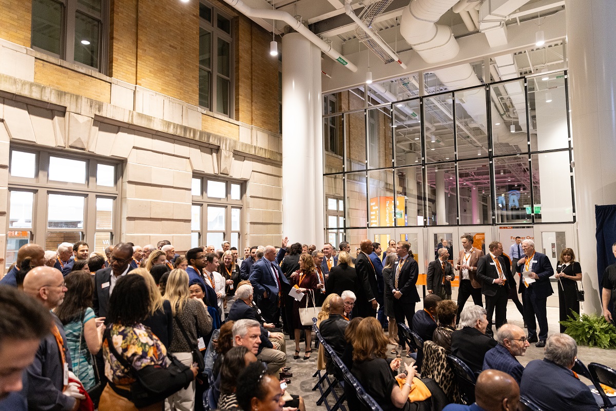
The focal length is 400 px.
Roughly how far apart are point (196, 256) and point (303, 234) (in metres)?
8.65

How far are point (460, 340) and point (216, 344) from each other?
215 centimetres

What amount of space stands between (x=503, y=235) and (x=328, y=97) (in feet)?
28.9

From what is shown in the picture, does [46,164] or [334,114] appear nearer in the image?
[46,164]

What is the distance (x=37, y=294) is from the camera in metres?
2.26

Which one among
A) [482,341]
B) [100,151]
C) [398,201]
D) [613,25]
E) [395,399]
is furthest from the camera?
[398,201]

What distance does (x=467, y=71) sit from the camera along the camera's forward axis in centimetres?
1366

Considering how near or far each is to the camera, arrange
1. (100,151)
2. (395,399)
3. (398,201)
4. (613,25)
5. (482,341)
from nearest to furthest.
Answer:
(395,399)
(482,341)
(613,25)
(100,151)
(398,201)

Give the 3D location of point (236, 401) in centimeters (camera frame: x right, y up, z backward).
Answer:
(-44, -119, -245)

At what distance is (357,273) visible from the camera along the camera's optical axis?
6699 millimetres

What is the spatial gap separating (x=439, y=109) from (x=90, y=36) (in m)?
11.2

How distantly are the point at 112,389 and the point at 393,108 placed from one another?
46.3 ft

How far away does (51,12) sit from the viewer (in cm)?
873

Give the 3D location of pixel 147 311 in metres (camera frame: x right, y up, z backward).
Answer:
(-1.03, -0.68, -2.58)

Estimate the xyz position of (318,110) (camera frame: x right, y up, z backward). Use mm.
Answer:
(361, 3415, -14539)

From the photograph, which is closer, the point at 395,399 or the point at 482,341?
the point at 395,399

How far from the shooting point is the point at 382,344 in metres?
3.13

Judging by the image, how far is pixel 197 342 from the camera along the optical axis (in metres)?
3.64

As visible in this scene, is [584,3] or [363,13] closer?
[584,3]

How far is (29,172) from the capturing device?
8.02m

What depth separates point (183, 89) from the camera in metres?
11.2

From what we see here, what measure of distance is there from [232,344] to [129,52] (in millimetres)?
8946

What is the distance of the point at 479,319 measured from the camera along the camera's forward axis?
12.1 feet
